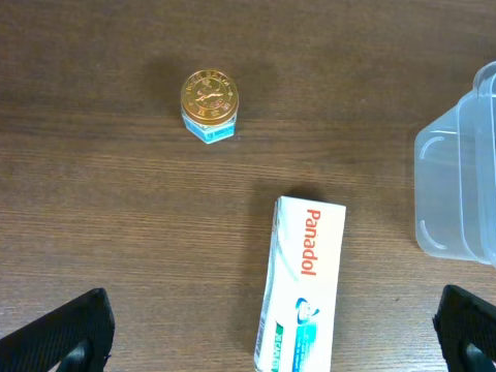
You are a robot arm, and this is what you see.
Tell me which way, left or right, the TCP should go for the white box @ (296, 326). right
Tell me which way, left or right, the TCP should go for the gold lid. left
Does the TCP fall short of the white box after 0.05 meters along its heading? yes
The gold lid: still ahead of the fingertips after they advance 0.28 meters in the direction they face? no
